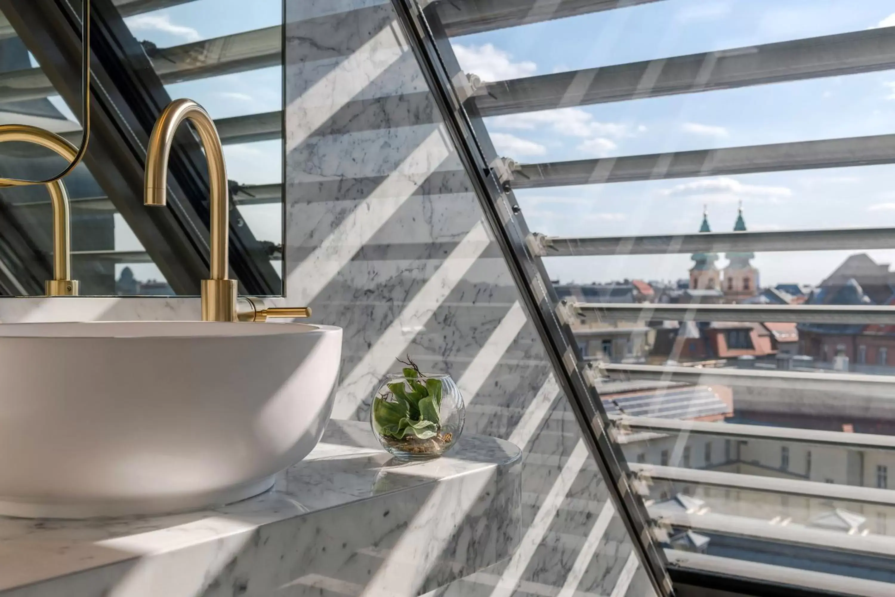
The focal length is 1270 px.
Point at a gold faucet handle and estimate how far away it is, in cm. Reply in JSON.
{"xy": [264, 314], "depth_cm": 140.6}
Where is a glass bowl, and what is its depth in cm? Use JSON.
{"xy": [417, 414], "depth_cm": 134.4}
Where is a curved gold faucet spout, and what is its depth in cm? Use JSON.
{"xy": [218, 198], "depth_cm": 135.0}
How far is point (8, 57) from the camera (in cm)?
138.0
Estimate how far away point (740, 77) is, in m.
1.801
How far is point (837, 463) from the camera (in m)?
1.990
